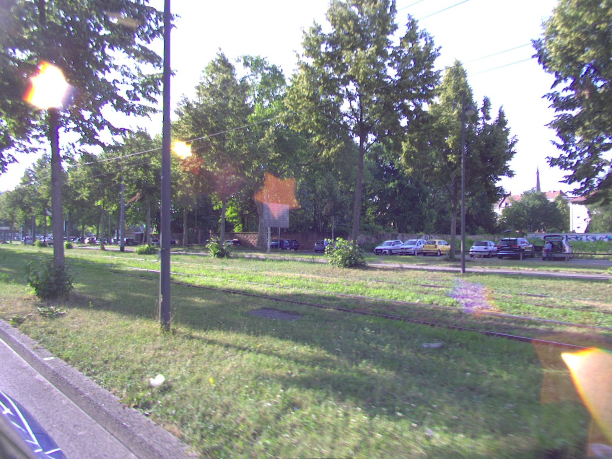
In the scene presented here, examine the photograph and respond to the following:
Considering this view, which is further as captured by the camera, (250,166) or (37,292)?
(250,166)

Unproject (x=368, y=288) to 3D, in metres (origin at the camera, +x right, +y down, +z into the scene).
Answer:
(1.75, 1.59, 10.43)

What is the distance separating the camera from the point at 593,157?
18.3 m

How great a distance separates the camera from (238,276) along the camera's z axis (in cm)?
1360

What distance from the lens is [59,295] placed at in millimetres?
8363

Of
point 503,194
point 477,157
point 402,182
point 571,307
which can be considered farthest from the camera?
point 402,182

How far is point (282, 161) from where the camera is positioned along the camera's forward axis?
33.8 metres

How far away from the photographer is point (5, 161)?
15469 mm

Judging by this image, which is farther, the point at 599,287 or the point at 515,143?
the point at 515,143

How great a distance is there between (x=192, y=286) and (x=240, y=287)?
158 cm

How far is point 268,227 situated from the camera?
112 feet

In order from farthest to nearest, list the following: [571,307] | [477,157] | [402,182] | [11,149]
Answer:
1. [402,182]
2. [477,157]
3. [11,149]
4. [571,307]

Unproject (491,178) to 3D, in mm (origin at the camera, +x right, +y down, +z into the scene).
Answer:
(11724, -3156, 23498)

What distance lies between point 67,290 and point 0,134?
10.5 m

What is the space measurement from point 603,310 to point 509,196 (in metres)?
18.0

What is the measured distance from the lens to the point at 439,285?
11306 mm

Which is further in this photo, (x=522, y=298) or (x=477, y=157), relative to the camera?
(x=477, y=157)

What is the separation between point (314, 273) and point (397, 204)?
178 ft

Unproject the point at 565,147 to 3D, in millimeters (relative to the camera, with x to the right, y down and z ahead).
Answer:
(14232, -4381, 20278)

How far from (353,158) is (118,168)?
1899 cm

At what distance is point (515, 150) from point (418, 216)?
4532cm

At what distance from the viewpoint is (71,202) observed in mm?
42305

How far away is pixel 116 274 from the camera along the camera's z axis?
15175 mm
